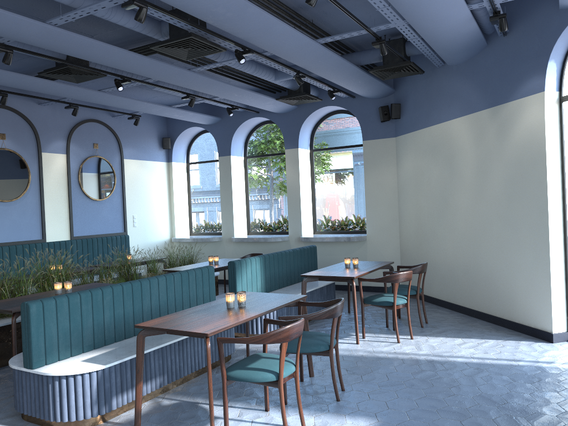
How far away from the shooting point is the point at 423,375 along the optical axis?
4.44 meters

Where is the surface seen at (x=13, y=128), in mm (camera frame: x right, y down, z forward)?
(-4377, -1360, 7963)

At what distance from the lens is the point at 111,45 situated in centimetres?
552

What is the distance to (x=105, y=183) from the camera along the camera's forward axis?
9.49 meters

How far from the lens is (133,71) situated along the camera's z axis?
246 inches

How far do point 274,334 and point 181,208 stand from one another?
27.3 ft

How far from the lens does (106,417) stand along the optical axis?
3.75 metres

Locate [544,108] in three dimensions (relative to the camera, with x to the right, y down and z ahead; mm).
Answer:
(2766, -1111, 5225)

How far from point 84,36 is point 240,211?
222 inches

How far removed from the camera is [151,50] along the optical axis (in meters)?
6.73

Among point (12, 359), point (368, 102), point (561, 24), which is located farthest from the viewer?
point (368, 102)

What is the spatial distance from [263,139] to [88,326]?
270 inches

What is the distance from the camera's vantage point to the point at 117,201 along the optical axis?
975 centimetres

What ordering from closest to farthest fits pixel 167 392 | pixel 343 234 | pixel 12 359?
pixel 12 359
pixel 167 392
pixel 343 234

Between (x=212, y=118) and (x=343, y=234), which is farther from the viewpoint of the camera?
(x=212, y=118)

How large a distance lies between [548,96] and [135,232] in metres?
7.82

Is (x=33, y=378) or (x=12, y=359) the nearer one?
(x=33, y=378)

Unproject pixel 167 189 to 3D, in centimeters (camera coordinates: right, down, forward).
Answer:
(-259, -51, 1098)

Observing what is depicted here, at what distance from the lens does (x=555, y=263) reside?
5.26 m

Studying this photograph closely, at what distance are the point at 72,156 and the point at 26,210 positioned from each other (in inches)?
52.1

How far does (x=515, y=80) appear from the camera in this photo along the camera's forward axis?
5.62 metres

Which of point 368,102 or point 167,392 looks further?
point 368,102

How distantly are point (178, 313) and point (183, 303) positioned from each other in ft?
3.65
